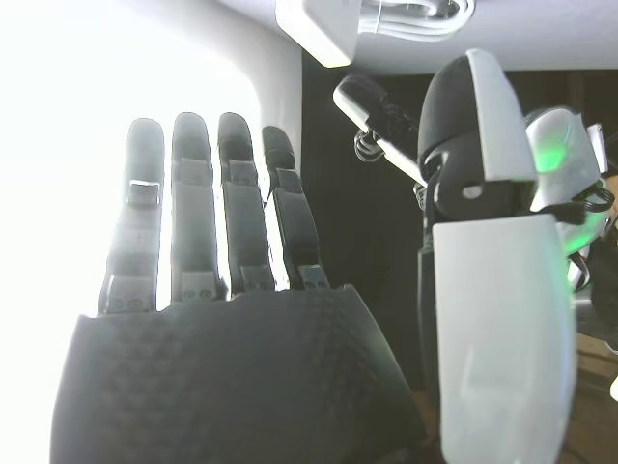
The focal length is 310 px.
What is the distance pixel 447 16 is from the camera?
32.9 centimetres

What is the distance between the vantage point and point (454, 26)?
32.8 cm

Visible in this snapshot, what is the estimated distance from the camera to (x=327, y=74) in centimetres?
64.0

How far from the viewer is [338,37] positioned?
0.754 ft

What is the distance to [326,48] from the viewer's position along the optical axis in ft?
0.77

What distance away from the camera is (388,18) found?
32.9 cm
